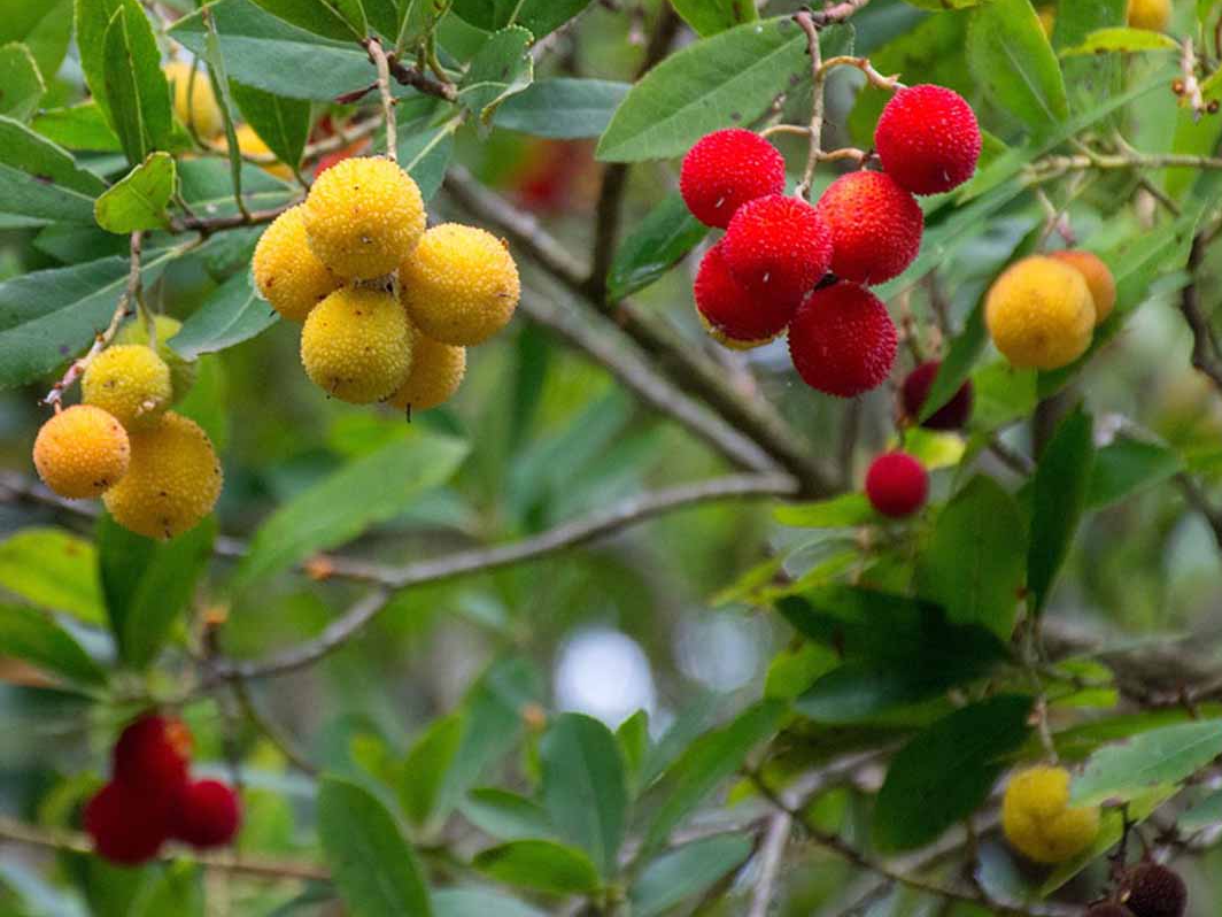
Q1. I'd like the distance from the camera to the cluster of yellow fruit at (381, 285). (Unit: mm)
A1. 440 mm.

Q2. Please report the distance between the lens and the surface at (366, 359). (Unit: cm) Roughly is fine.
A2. 43 cm.

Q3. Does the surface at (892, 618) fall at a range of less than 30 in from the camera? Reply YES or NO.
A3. YES.

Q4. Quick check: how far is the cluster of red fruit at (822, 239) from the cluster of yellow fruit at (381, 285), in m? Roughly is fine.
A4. 0.07 m.

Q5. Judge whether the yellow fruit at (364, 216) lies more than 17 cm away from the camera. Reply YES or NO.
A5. YES.

